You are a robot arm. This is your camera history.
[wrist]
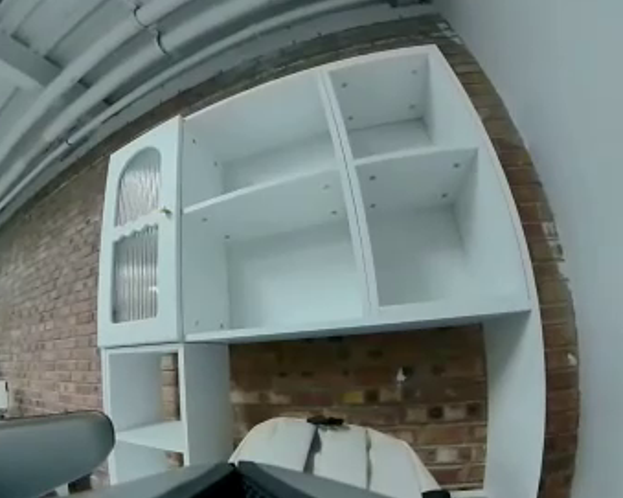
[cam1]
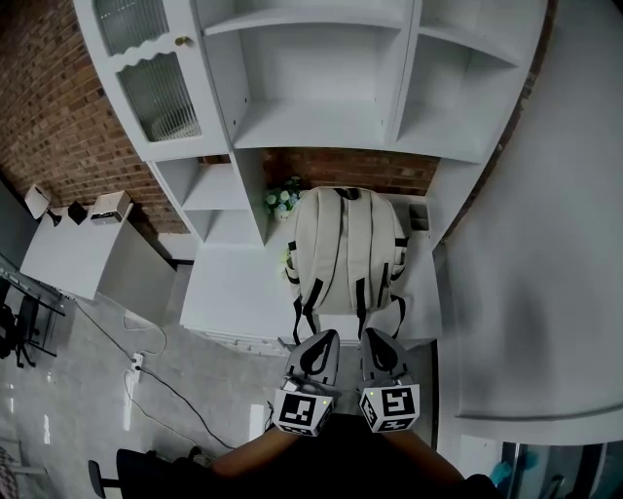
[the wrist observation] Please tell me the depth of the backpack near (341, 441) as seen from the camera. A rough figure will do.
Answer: Estimated at 387 mm.
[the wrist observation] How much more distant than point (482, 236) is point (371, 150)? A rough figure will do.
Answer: It's 280 mm farther away.
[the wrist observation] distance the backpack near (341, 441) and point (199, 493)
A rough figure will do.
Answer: Straight line: 410 mm.
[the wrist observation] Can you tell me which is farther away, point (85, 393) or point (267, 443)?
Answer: My answer is point (85, 393).
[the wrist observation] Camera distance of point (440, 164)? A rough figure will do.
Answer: Estimated at 608 mm.
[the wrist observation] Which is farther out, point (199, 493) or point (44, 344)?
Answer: Point (44, 344), I'd say.
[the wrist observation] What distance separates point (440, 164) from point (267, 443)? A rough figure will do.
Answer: Roughly 642 mm in a straight line.
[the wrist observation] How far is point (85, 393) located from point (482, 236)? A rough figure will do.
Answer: Somewhere around 1600 mm.
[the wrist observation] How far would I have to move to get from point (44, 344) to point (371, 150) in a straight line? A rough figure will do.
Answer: My estimate is 1862 mm.
